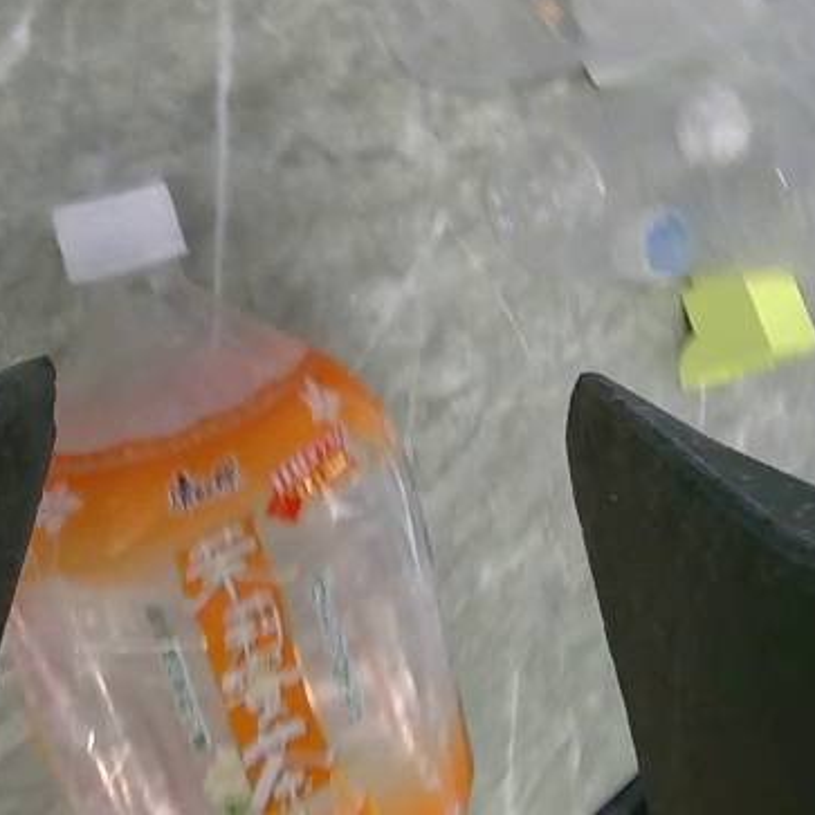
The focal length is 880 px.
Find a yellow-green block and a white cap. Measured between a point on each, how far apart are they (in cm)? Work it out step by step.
Yellow-green block: pixel (748, 319), depth ≈ 34.4 cm
White cap: pixel (120, 232), depth ≈ 25.1 cm
Offset in the image plane ≈ 22.4 cm
Depth offset = 34.4 - 25.1 = 9.3 cm
Total distance = √(offset in the image plane² + depth offset²) = √(22.4² + 9.3²) = 24.3 cm
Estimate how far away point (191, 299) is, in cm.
26.3
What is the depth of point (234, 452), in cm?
20.4
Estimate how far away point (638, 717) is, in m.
0.11
